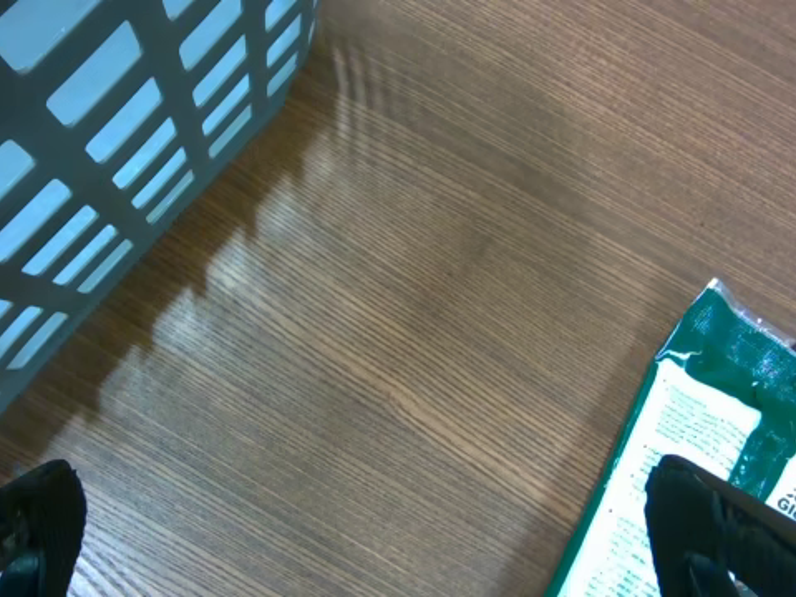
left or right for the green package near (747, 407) Right.
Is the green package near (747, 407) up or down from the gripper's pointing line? Down.
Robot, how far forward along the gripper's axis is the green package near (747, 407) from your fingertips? 137 millimetres.
